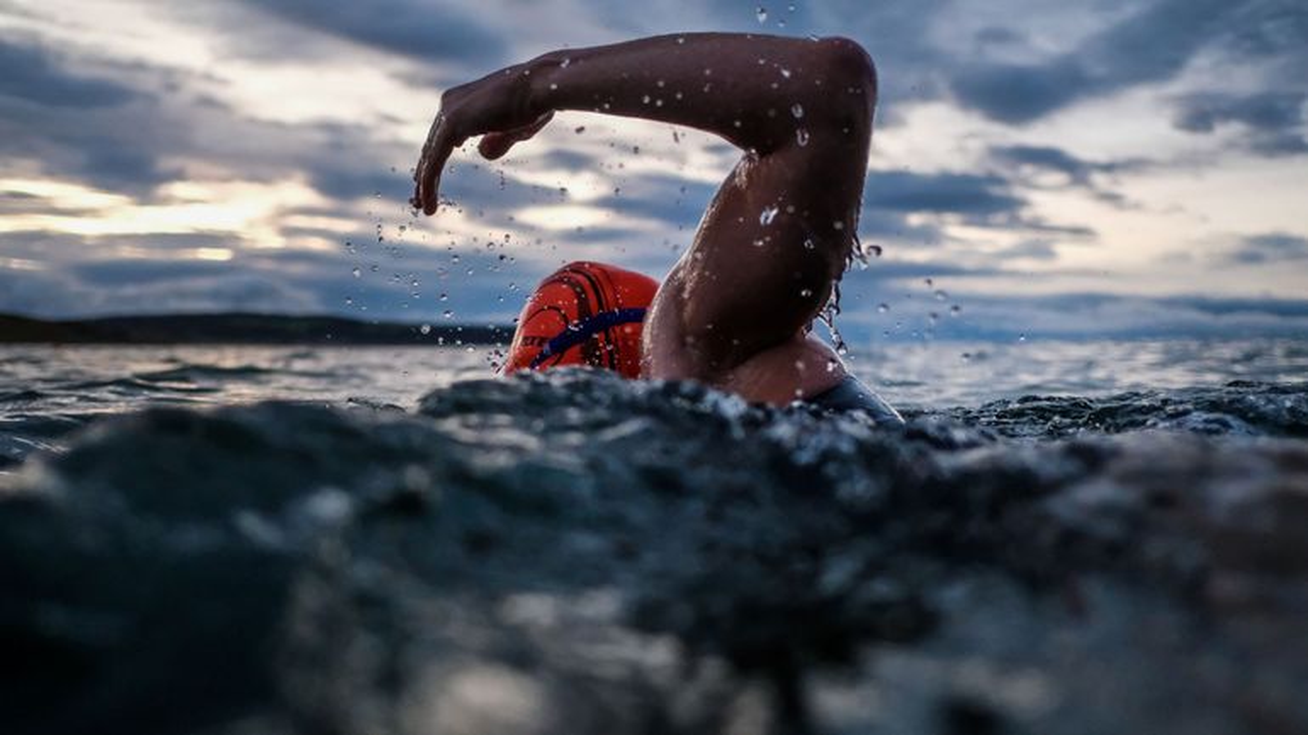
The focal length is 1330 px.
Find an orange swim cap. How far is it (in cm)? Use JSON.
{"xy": [583, 319], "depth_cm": 138.5}
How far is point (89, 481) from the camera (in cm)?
63.7
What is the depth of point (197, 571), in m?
0.61
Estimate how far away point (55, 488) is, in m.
0.63
